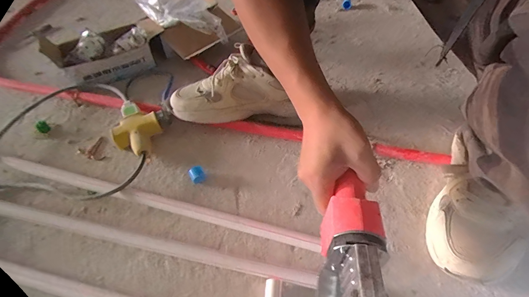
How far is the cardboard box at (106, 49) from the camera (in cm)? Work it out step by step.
Edges: (38, 46), (163, 30)
Physical size ~ 29.0 cm
Size in the image = sqrt((163 - 38)**2 + (46 - 30)**2) = 126 px
Focal length ~ 290 px
Distance from the camera = focal length * physical size / size in the image = 290 * 29.0 / 126 = 66.7 cm
